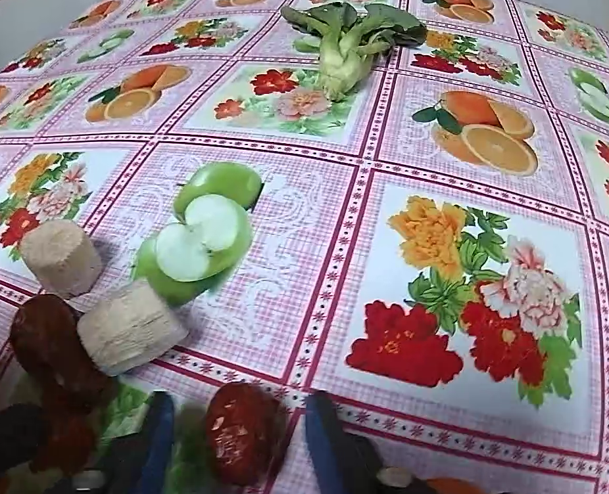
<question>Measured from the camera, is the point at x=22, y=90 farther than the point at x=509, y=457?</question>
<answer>Yes</answer>
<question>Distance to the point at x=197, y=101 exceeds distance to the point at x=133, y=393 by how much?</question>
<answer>Around 4.9 in, I think.</answer>
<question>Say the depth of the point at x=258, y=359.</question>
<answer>5.4 in, roughly.</answer>
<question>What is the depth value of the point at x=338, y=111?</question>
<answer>9.2 in or so.</answer>
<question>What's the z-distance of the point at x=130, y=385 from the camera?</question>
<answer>Somewhere near 5.1 in.</answer>
